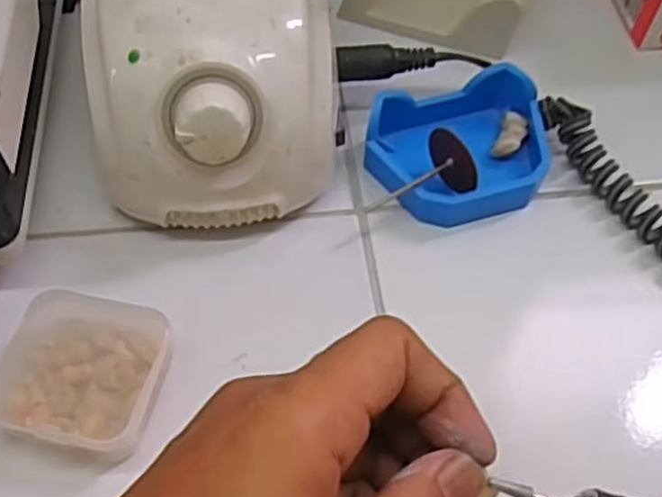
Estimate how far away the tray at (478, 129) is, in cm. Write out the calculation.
Endpoints: (364, 169), (543, 123)
Real span: about 8.0 cm
Apparent span = sqrt((543 - 364)^2 + (169 - 123)^2) = 185 px
Focal length: about 720 px
Depth = focal length * real span / apparent span = 720 * 8.0 / 185 = 31.1 cm
